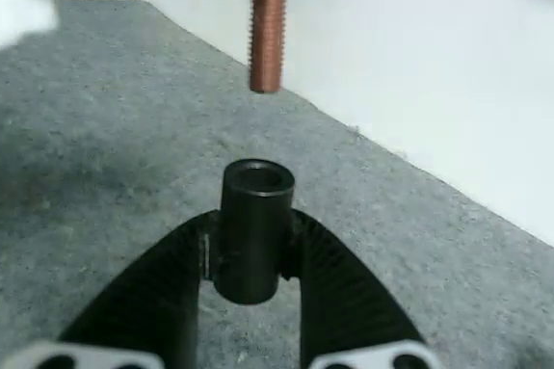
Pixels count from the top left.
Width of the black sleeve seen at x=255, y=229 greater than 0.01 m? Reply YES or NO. YES.
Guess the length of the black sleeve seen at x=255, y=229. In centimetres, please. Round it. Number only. 4
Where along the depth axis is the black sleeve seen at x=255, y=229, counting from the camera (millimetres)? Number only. 111
